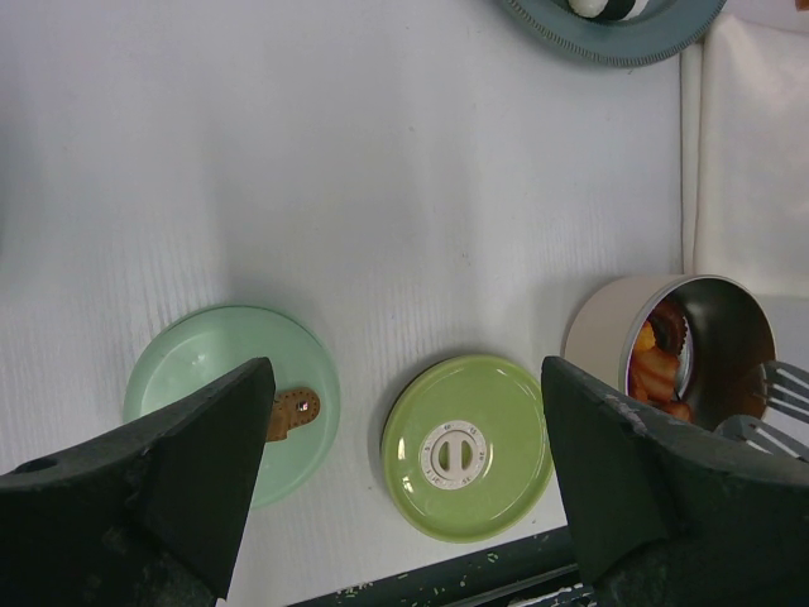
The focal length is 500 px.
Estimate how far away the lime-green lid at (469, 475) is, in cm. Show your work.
Physical size ~ 11.3 cm
Edges: (451, 360), (479, 538)
Size in pixels = sqrt((479 - 451)**2 + (538 - 360)**2) = 180 px
Depth = focal length * physical size / size in pixels = 500 * 11.3 / 180 = 31.4 cm
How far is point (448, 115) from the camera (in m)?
0.29
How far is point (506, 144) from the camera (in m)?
0.31
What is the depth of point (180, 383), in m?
0.24
